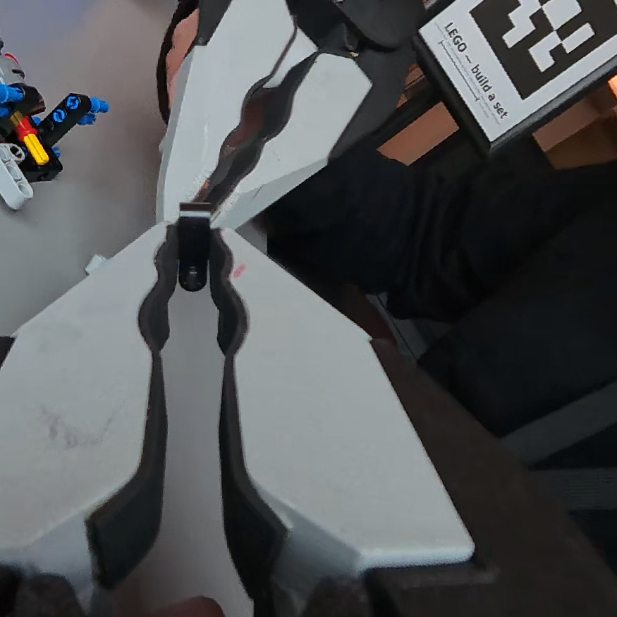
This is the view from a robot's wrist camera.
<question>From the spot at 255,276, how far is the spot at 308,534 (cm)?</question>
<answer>5.4 centimetres</answer>
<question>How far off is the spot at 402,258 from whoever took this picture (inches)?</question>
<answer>18.9 inches</answer>
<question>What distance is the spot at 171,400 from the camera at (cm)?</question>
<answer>22.2 centimetres</answer>
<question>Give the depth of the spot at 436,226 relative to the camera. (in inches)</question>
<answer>18.2 inches</answer>
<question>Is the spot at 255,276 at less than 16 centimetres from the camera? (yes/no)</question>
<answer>Yes</answer>
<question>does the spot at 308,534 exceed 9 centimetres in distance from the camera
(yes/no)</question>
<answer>No</answer>
